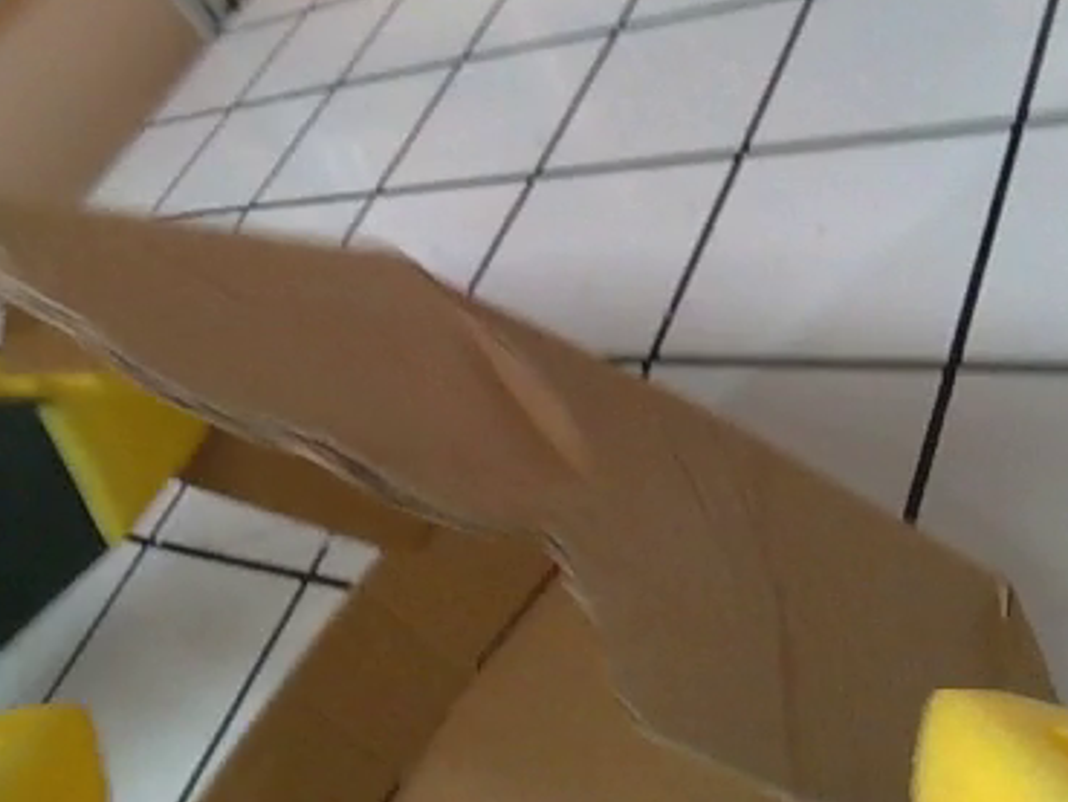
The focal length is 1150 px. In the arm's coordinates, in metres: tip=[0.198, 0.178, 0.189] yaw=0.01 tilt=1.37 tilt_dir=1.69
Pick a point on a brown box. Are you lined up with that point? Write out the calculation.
Brown box: at (580, 768)
Spot straight below the gripper: below the image
Error right in the image ≈ -0.075 m
Error up in the image ≈ 0.107 m
Image right, in the arm's axes = (cos(yaw), sin(yaw)) = (cos(0.01), sin(0.01)) = (1.000, 0.010)
Image up, in the arm's axes = (-sin(yaw), cos(yaw)) = (-0.010, 1.000)
Move = error right × image right + error up × image up = -0.075 × (1.000, 0.010) + 0.107 × (-0.010, 1.000) = (-0.076, 0.106) m
Target = tip + move = (0.198, 0.178) + (-0.076, 0.106) = (0.122, 0.284) m
Length of the move = √((-0.076)² + 0.106²) = 0.130 m
Lined up (within 0.02 m)? 0.130 ≥ 0.02, so no
